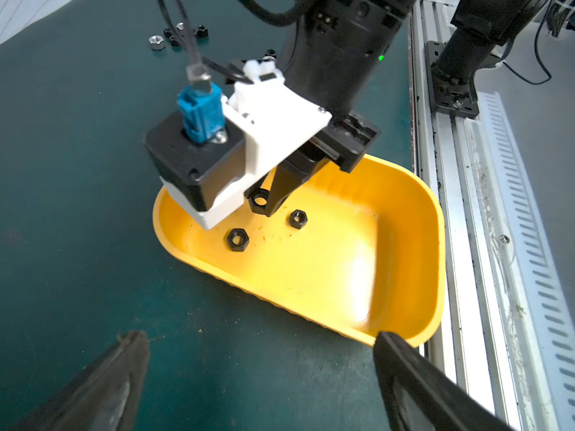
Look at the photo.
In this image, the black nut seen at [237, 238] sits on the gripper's left.
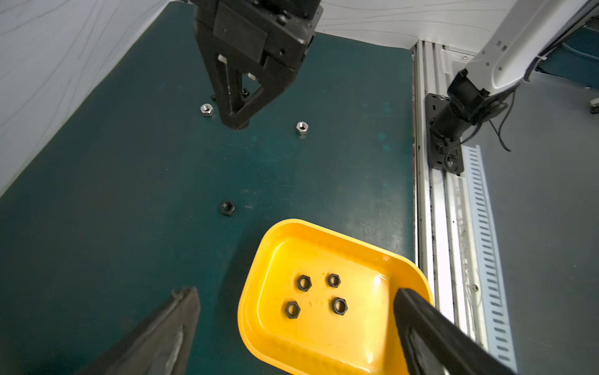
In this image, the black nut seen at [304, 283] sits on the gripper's right.
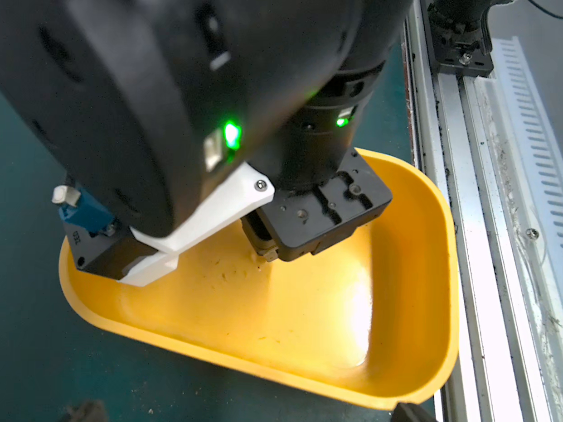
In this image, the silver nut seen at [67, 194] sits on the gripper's left.
